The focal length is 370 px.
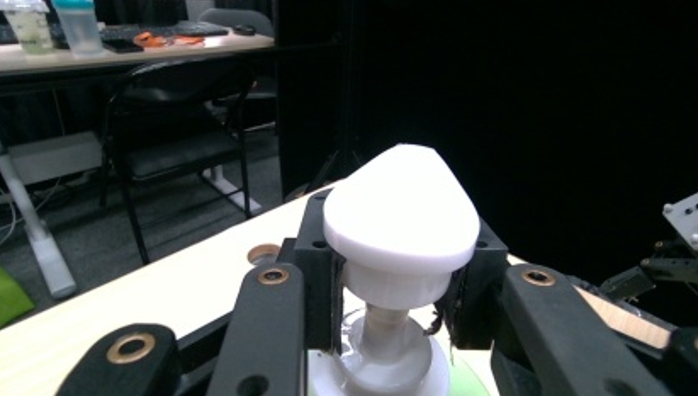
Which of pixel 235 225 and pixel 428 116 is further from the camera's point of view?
pixel 235 225

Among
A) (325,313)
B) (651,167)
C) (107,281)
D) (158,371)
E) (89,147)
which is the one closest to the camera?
(158,371)

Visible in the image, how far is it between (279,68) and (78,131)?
37.54 inches

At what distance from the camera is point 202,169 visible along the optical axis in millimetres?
1254

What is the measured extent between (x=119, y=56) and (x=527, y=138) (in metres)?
1.197

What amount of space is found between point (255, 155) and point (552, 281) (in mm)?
2200

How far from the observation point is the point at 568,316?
6.1cm

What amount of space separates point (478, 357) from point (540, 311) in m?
0.362

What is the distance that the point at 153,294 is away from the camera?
0.432 m

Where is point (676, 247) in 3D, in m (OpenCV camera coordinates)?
(0.291, 0.044, 0.322)

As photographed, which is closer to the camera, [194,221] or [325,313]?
[325,313]

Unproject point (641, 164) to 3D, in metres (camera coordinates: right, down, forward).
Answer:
(0.768, -0.089, 0.956)

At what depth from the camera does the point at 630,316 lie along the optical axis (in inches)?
17.24

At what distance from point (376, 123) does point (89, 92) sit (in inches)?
47.92

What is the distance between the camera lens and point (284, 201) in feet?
5.748

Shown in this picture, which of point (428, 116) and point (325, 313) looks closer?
point (325, 313)

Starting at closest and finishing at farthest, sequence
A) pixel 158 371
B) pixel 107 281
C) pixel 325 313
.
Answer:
1. pixel 158 371
2. pixel 325 313
3. pixel 107 281

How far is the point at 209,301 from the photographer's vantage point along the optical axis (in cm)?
42.6

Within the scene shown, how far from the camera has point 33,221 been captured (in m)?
1.354

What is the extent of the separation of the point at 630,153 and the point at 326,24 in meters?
1.033

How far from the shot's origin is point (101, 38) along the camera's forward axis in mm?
1137

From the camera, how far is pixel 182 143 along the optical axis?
4.155 feet

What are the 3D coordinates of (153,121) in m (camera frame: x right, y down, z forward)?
(-0.670, -0.262, 1.266)
